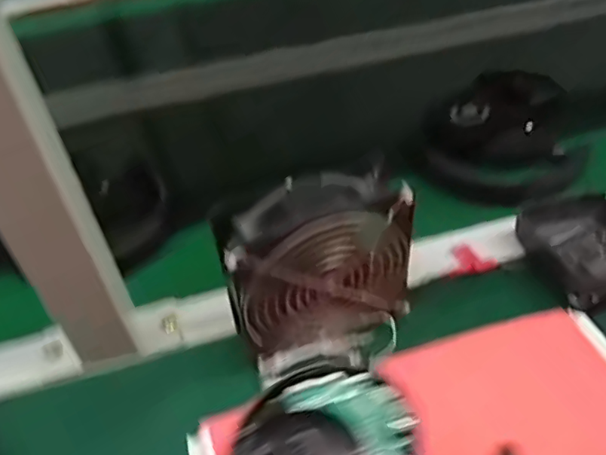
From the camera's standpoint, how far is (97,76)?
0.998 meters

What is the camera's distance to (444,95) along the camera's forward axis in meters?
0.850

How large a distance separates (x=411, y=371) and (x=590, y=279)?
0.467 feet

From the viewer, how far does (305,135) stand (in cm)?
97.1

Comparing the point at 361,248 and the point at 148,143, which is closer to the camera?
the point at 361,248

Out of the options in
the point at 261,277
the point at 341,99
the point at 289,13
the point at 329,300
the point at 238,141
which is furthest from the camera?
the point at 289,13

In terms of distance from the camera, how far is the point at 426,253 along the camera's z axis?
496 mm

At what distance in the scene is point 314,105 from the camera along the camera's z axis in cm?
94.1

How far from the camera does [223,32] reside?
112.5 centimetres

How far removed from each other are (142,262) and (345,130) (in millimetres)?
505

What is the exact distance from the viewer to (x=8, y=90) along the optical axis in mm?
258

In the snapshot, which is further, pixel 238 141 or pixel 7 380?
pixel 238 141

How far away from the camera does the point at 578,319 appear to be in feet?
1.328

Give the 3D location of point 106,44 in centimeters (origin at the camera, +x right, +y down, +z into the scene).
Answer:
(-34.1, -31.8, 98.0)

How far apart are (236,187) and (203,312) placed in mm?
649

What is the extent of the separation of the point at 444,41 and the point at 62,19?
68.4 centimetres

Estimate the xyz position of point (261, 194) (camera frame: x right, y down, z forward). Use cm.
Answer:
(-7.8, -6.1, 105.1)

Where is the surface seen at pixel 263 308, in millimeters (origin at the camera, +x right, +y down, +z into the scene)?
(-25, 51, 353)

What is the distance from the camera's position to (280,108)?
962 millimetres

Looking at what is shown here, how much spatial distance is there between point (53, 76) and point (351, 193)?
0.821 metres

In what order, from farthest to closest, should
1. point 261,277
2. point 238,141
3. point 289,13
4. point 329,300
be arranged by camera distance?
point 289,13
point 238,141
point 329,300
point 261,277

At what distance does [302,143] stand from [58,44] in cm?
44.9

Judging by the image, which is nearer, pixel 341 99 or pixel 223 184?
pixel 341 99
